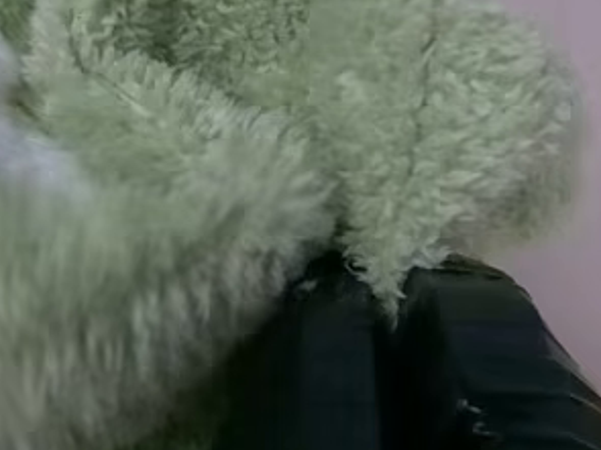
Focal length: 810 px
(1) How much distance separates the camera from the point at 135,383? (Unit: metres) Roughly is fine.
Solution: I'd say 0.07m.
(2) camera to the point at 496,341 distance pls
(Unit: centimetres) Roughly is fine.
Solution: About 7cm from the camera.
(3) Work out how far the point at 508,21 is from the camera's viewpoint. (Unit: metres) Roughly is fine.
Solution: I'd say 0.09m.
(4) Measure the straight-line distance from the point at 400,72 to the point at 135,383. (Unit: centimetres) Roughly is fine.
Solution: Just about 4cm.
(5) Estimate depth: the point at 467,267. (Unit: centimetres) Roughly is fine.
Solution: Looks like 8cm.
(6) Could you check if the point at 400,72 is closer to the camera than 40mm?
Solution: No.
